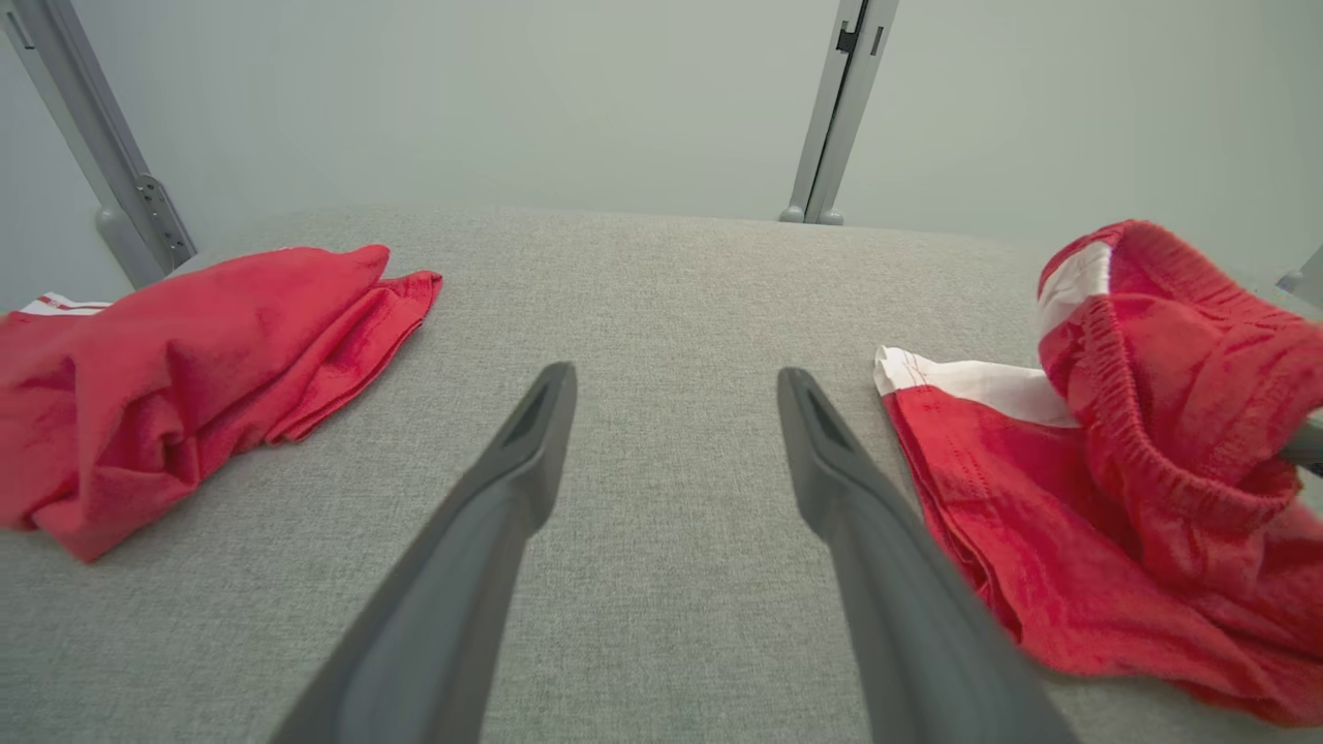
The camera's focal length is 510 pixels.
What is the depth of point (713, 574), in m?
0.200
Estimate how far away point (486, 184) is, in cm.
76.3
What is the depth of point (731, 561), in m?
0.204
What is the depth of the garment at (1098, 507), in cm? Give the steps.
True span: about 17.0 cm
Edge pixels: (1098, 231), (1098, 675)
Span in the image = 675 - 231 = 444 px
Depth = focal length * true span / span in the image = 510 * 17.0 / 444 = 19.5 cm
